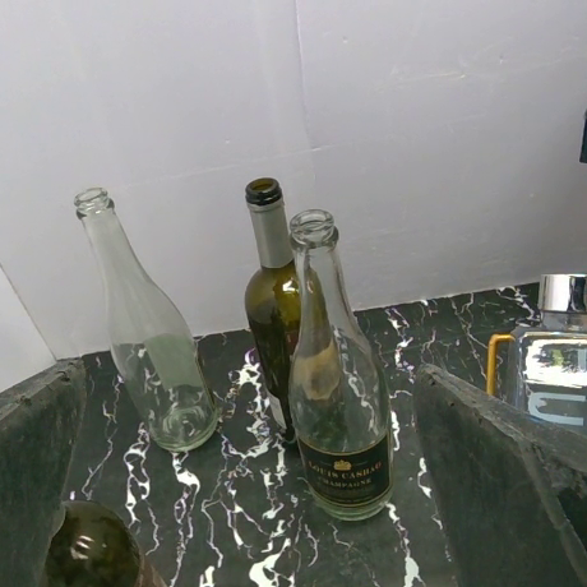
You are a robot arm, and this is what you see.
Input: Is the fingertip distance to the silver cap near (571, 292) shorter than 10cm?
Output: no
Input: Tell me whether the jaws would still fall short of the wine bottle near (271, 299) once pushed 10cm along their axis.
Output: yes
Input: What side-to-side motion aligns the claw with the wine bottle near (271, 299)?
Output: It's 1.5cm right.
